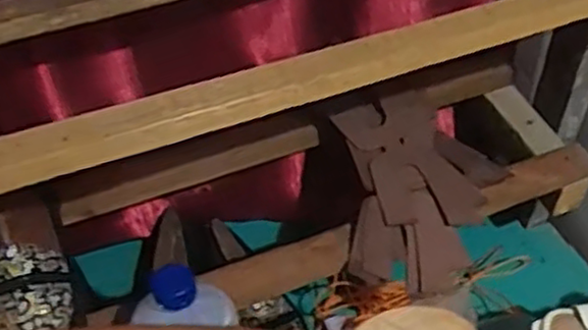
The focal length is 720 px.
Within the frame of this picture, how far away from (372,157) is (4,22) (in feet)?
1.18

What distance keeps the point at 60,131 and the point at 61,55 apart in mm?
335

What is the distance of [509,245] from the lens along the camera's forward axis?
0.95m

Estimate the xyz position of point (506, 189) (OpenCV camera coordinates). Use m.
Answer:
(0.233, 0.027, 0.768)

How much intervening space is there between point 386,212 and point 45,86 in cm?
38.2

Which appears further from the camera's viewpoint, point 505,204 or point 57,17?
point 505,204

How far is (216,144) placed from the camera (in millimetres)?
804

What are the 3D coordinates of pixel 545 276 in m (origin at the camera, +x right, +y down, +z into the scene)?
(0.324, 0.144, 0.898)

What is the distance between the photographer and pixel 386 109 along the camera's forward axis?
0.77 metres

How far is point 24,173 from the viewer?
1.497 feet

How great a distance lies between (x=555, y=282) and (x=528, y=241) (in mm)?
75

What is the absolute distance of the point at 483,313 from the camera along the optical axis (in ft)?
2.89

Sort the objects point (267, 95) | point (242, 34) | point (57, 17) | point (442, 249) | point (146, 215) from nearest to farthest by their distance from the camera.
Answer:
point (267, 95) < point (57, 17) < point (442, 249) < point (242, 34) < point (146, 215)

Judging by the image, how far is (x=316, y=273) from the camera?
28.20 inches

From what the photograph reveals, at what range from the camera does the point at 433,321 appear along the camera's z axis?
462mm

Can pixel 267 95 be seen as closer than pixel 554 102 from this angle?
Yes

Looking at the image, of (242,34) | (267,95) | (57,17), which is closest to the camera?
(267,95)

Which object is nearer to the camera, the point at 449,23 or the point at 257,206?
the point at 449,23

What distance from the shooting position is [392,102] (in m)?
0.78

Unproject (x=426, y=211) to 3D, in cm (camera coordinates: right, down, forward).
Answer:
(13.4, 4.7, 72.0)

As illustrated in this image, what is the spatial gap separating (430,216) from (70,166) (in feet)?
1.23

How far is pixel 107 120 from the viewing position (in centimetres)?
47.9

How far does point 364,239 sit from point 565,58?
1.043ft
